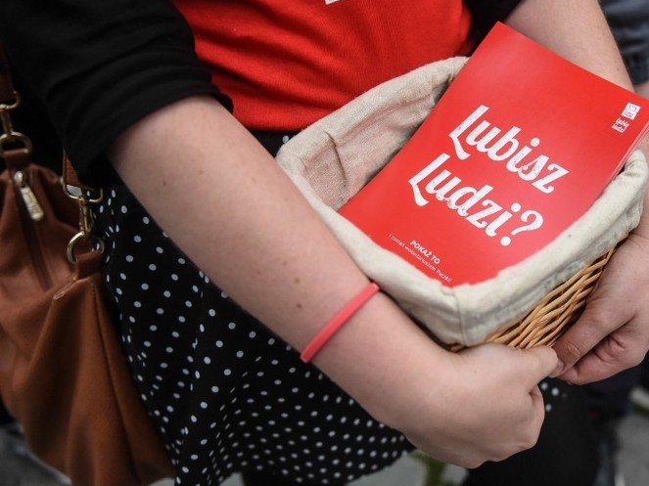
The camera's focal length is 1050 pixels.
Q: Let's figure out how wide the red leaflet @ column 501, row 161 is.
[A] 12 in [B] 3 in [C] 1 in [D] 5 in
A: [D] 5 in
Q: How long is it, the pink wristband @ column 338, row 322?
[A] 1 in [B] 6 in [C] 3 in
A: [C] 3 in
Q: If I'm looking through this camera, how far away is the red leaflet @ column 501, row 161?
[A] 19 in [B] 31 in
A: [B] 31 in
